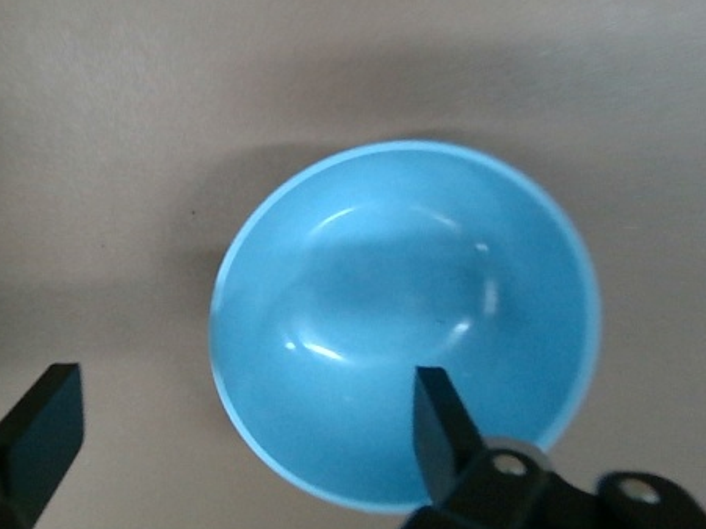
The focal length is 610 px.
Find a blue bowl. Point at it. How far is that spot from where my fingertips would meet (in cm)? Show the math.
Where the fingertips would meet: pixel (247, 406), depth ≈ 16.4 cm
Blue bowl: pixel (399, 257), depth ≈ 24.2 cm
Ahead = object depth - fingertip depth = 24.2 - 16.4 = 7.8 cm
Right of the fingertips ≈ 5.6 cm
Down from the fingertips ≈ -3.0 cm
Straight-line distance = √(ahead² + right² + down²) = √(7.8² + 5.6² + (-3.0)²) = 10.1 cm
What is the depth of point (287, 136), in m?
0.251
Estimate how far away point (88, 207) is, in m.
0.253
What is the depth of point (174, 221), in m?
0.255
